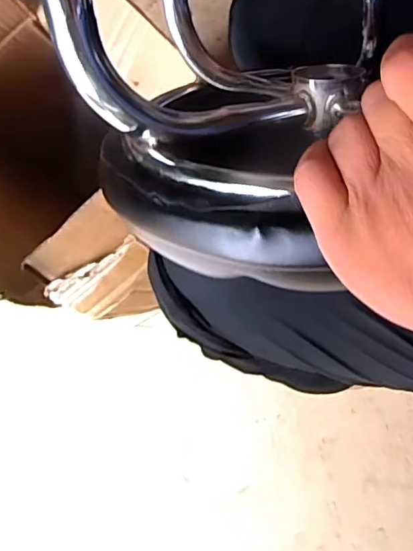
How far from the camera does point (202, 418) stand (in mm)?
851

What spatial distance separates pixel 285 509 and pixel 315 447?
0.291ft

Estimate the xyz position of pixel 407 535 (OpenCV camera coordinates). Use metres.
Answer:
(0.298, 0.356, 0.766)

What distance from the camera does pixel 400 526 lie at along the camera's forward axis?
0.767 m

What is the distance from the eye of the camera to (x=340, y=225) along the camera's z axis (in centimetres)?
18.5

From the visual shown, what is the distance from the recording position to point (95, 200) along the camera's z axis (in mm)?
476

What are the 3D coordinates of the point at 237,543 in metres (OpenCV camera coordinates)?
(0.065, 0.363, 0.834)

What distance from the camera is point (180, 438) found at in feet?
2.797

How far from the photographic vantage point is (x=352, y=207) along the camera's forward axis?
7.10 inches

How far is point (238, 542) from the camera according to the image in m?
0.833

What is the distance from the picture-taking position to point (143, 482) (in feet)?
2.840

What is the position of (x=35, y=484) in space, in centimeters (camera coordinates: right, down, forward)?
(-22.5, 27.9, 90.4)

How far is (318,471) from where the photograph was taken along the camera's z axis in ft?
2.642
